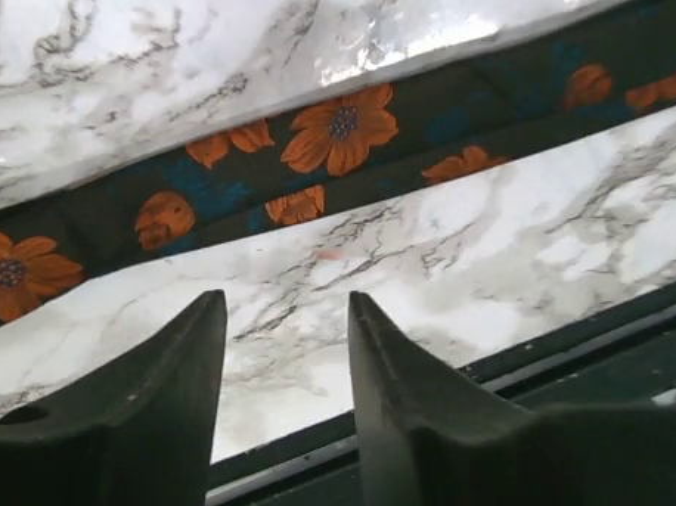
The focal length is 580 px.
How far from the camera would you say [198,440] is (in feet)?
0.368

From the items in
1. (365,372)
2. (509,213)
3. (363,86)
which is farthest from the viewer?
(509,213)

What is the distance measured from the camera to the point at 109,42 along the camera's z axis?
184mm

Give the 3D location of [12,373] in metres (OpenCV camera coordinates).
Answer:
(-0.134, 0.050, 0.231)

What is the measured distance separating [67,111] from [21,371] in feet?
0.367

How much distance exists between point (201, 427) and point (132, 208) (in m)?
0.106

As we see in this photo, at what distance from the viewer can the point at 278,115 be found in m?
0.205

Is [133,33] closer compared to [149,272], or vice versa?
[133,33]

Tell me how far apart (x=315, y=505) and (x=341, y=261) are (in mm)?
152

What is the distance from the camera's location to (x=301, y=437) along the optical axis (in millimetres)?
294

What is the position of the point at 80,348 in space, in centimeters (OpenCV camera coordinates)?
(-10.7, 4.0, 23.5)

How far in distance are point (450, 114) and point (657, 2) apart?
0.091 m

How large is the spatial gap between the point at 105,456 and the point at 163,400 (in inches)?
0.91

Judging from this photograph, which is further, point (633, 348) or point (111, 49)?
point (633, 348)

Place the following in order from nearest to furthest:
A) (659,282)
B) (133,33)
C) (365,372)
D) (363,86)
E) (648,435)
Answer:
(648,435), (365,372), (133,33), (363,86), (659,282)

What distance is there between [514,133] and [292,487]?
8.34 inches

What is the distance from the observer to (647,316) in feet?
1.065

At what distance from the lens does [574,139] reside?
250 millimetres

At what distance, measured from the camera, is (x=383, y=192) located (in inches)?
9.26

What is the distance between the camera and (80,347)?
0.769 ft

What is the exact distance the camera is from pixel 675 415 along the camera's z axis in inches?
1.36

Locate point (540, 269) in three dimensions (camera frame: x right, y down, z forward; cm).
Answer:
(9.8, 0.8, 28.5)

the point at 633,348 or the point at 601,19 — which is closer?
the point at 601,19
